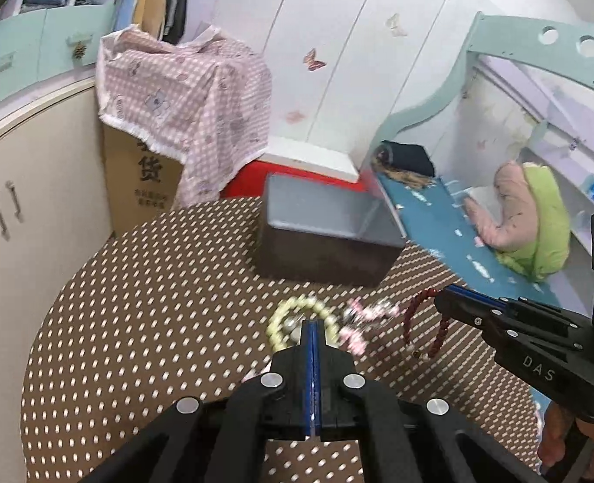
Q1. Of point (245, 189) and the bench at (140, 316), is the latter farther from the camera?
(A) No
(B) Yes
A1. A

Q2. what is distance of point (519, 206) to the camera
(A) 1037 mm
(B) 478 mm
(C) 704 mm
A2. A

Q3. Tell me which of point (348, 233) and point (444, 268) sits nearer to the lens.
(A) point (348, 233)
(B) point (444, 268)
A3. A

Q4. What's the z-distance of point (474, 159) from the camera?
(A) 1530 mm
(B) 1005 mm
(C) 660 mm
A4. A

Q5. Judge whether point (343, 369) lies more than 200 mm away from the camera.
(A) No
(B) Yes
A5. A

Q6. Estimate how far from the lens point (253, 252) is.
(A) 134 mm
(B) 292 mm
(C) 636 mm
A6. B

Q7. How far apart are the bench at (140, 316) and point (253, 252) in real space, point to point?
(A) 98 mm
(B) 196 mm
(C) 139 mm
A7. C

